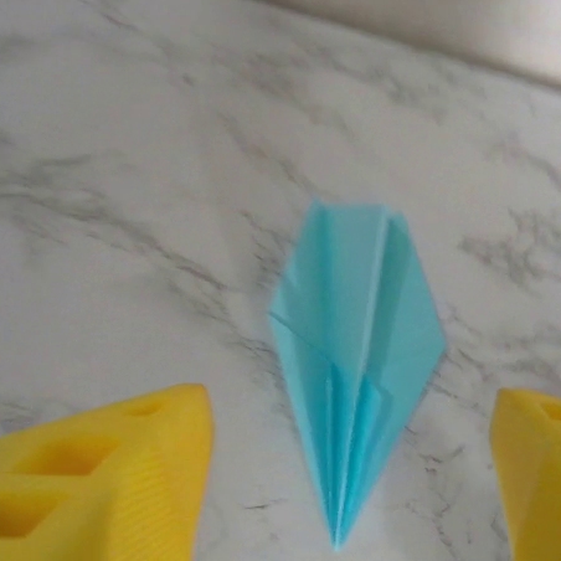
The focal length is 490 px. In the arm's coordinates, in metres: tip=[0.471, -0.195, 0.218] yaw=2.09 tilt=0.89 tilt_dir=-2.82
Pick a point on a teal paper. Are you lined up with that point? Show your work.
Teal paper: pixel (353, 315)
Going straight down, the gripper lands at: (270, 428)
Gap right in the image: about 0.045 m
Gap up in the image: about 0.066 m
Image right, in the arm's axes = (cos(yaw), sin(yaw)) = (cos(2.09), sin(2.09)) = (-0.496, 0.868)
Image up, in the arm's axes = (-sin(yaw), cos(yaw)) = (-0.868, -0.496)
Move = gap right * image right + gap up * image up = 0.045 * (-0.496, 0.868) + 0.066 * (-0.868, -0.496) = (-0.080, 0.006) m
Goal = tip + move = (0.471, -0.195) + (-0.080, 0.006) = (0.391, -0.189) m
Distance to move = sqrt((-0.080)^2 + 0.006^2) = 0.080 m
Lined up (within 0.02 m)? 0.080 >= 0.02, so no
